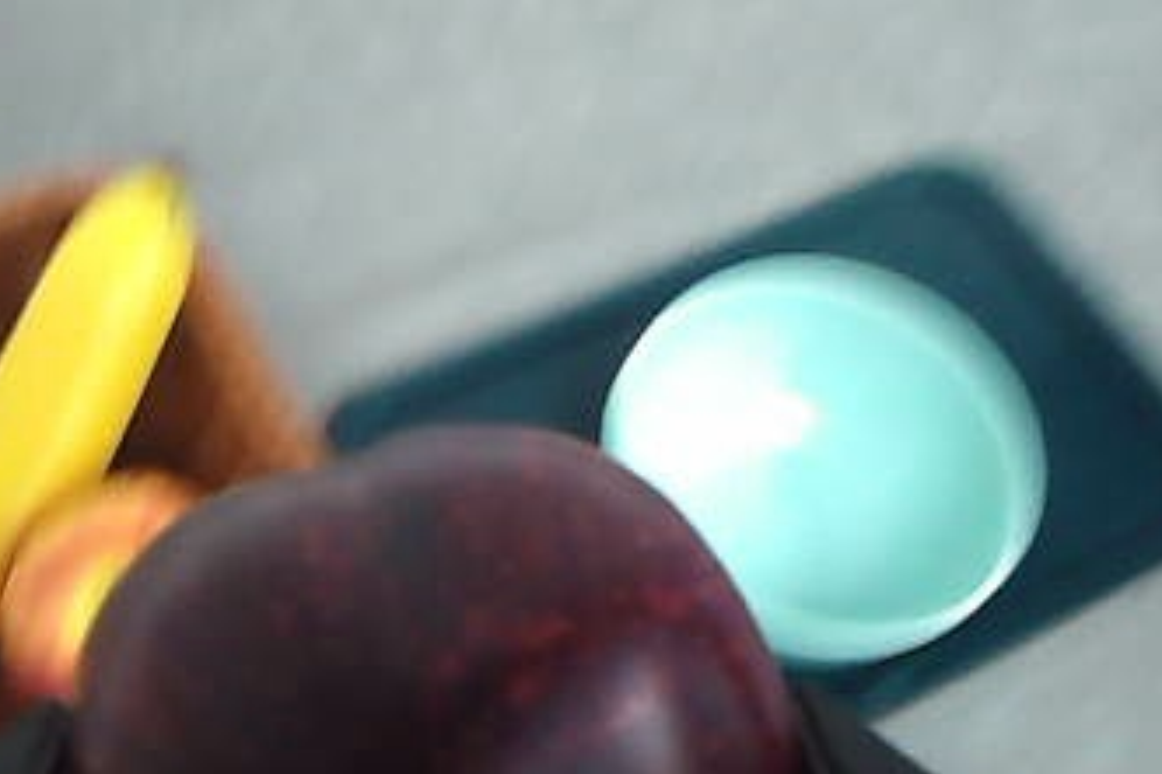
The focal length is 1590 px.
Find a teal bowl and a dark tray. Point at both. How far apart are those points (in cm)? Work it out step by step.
Teal bowl: pixel (834, 425), depth ≈ 50.9 cm
Dark tray: pixel (1135, 478), depth ≈ 52.0 cm
Offset in the image plane ≈ 10.2 cm
Depth offset = 52.0 − 50.9 = 1.1 cm
Distance = √(offset in the image plane² + depth offset²) = √(10.2² + 1.1²) = 10.3 cm
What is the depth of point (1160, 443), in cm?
52.6
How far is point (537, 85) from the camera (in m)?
0.59
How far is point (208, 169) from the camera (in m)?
0.56
